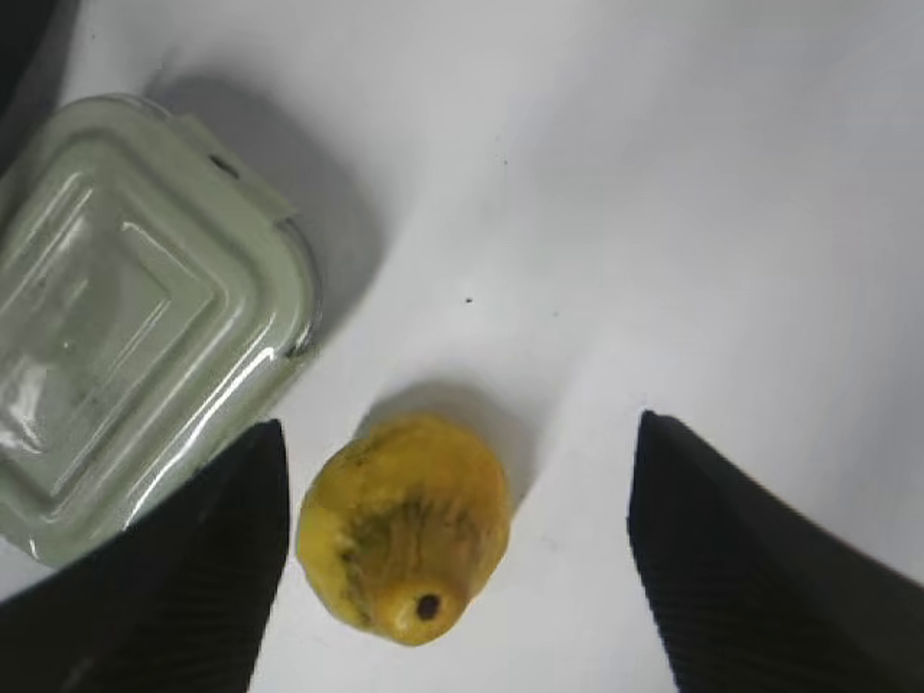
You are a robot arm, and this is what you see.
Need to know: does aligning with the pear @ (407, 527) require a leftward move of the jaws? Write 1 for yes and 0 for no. 1
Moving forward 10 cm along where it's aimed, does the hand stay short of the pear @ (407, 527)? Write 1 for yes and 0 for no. 0
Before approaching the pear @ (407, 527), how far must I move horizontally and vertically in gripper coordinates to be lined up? left 1.4 cm, down 6.5 cm
